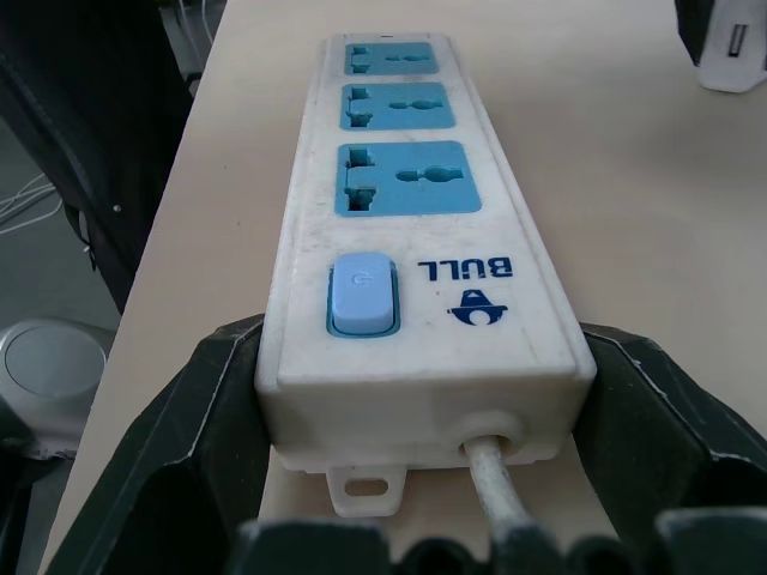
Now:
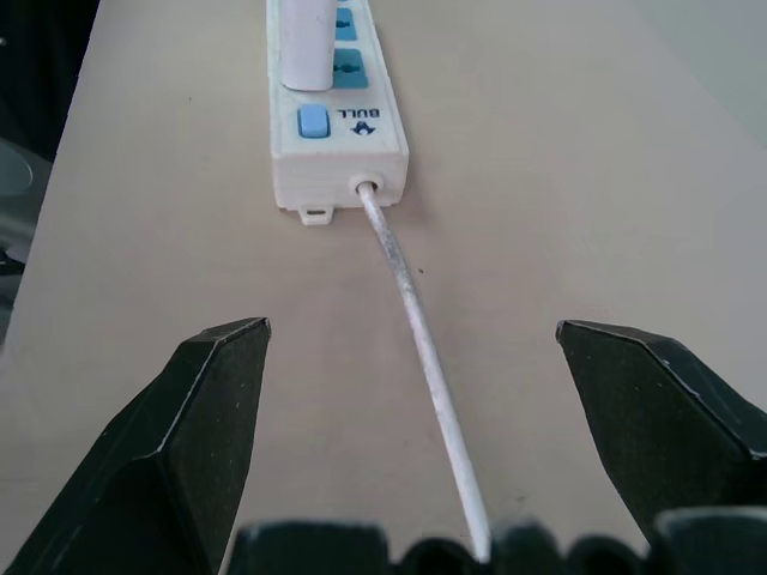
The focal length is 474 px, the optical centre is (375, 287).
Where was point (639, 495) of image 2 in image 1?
on the gripper
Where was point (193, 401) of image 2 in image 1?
on the gripper
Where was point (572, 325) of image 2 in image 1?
on the gripper
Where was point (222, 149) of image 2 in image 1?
hidden
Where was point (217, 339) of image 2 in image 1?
on the gripper
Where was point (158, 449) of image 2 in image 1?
on the gripper
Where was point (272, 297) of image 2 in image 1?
out of view
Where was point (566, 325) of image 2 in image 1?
on the gripper
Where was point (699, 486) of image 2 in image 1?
on the gripper
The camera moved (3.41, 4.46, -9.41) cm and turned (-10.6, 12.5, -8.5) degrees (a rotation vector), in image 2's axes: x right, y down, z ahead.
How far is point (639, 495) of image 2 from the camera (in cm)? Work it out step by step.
Match in image 1: it moves with the camera, so can't triangulate
Depth ~ 7.4 cm
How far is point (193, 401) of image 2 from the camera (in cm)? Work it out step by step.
Match in image 1: it moves with the camera, so can't triangulate
Depth ~ 6.5 cm
